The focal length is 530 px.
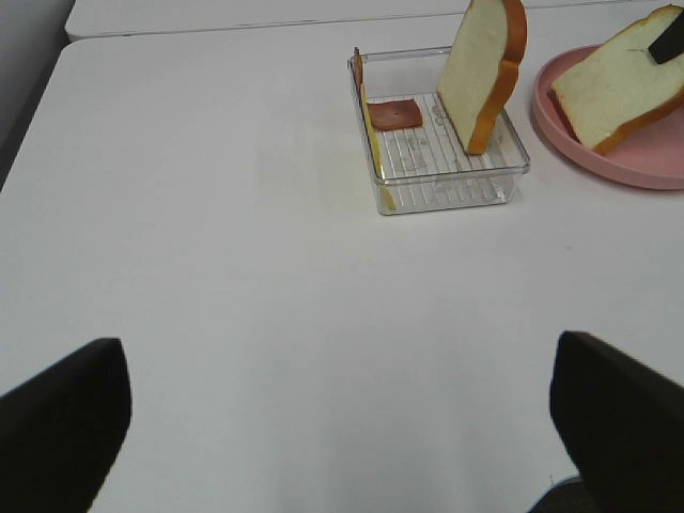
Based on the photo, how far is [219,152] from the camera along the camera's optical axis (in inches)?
20.86

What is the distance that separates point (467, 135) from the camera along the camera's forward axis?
1.683 ft

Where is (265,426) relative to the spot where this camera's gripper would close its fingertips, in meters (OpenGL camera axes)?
(-0.049, -0.097, -0.231)

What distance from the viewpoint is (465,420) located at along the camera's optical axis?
353 millimetres

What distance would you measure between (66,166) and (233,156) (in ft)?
0.53

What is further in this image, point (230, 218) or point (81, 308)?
point (230, 218)

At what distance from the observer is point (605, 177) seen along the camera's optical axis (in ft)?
1.64

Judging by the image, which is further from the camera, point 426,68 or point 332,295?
point 426,68

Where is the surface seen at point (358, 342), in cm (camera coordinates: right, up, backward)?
(1.4, -8.1, -39.1)

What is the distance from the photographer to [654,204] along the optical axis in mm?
478

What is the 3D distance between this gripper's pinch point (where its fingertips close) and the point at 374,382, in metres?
0.26

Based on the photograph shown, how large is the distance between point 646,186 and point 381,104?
267 mm

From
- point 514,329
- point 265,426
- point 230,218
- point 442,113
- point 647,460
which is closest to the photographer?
point 647,460

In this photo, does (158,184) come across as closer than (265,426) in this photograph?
No

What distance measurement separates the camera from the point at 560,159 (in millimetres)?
518

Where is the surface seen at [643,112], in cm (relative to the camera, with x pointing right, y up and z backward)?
(26.7, 10.6, -46.8)

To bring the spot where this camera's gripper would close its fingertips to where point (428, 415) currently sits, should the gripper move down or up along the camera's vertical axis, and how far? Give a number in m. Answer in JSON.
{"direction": "down", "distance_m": 0.090}

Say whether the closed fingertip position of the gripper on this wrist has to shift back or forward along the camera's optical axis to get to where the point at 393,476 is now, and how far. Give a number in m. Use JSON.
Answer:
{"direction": "forward", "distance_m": 0.210}

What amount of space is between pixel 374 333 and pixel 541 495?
14.6 cm

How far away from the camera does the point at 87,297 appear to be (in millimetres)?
420

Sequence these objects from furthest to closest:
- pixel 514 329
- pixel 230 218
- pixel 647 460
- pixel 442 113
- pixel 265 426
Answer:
pixel 442 113, pixel 230 218, pixel 514 329, pixel 265 426, pixel 647 460

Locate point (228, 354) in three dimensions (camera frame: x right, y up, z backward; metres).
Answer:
(-0.082, -0.089, -0.387)

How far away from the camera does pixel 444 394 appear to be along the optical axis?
364 mm

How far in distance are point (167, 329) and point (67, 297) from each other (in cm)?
9.0

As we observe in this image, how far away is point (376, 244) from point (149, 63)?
0.38 m

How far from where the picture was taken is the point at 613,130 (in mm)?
489

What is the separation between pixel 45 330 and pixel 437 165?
0.36 meters
